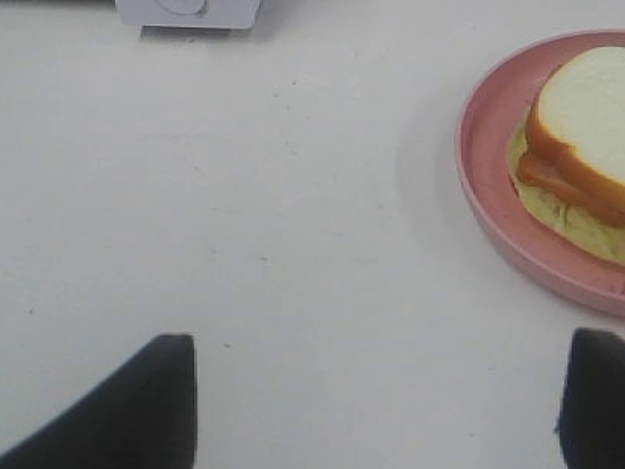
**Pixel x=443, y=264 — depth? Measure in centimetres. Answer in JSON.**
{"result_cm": 41.6}

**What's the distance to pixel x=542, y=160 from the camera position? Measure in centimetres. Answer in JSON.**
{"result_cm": 40.2}

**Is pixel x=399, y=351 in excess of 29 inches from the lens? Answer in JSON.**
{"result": false}

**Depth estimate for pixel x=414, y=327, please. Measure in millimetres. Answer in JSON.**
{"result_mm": 395}

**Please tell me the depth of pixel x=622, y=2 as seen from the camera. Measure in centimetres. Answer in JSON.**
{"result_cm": 54.1}

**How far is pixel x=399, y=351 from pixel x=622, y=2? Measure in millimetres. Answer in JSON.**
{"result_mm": 334}

